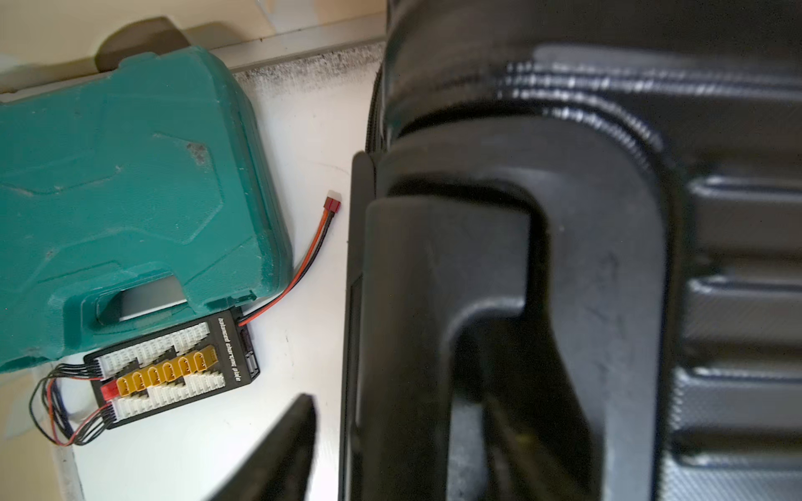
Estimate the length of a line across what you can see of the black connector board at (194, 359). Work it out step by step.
True span ≈ 14.3 cm
Opposite edges: (94, 392), (251, 341)
Span in the image = √((251 − 94)² + (392 − 341)²) = 165 px
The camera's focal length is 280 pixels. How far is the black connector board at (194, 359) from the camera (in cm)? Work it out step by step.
Depth = focal length × true span ÷ span in the image = 280 × 14.3 ÷ 165 = 24.3 cm
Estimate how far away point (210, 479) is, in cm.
27.6
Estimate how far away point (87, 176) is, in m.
0.213
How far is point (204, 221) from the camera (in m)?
0.216
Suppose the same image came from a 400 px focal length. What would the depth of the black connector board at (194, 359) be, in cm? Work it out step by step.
Depth = focal length × true span ÷ span in the image = 400 × 14.3 ÷ 165 = 34.7 cm
